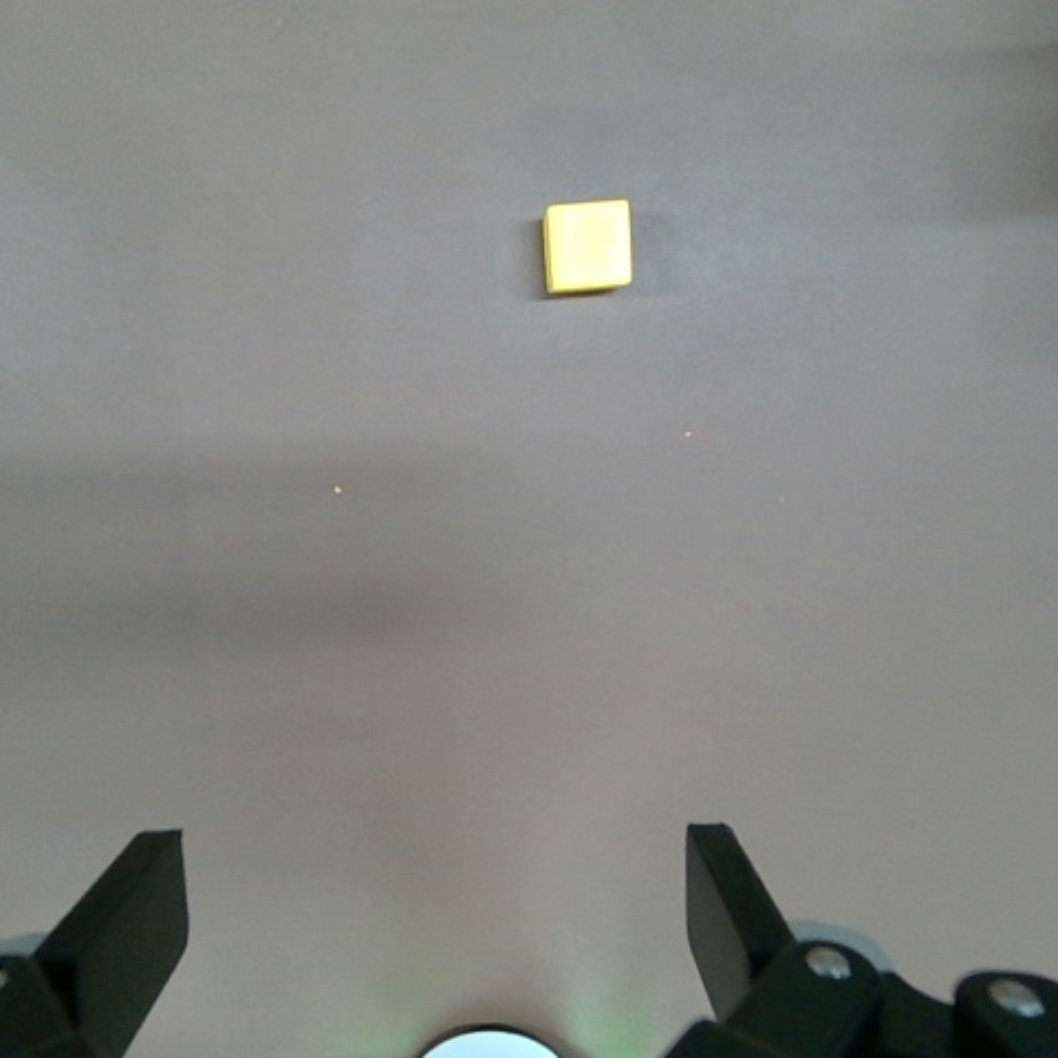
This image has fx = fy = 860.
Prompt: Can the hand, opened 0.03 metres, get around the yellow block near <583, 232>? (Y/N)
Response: N

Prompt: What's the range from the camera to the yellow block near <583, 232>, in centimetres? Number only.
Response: 53.4

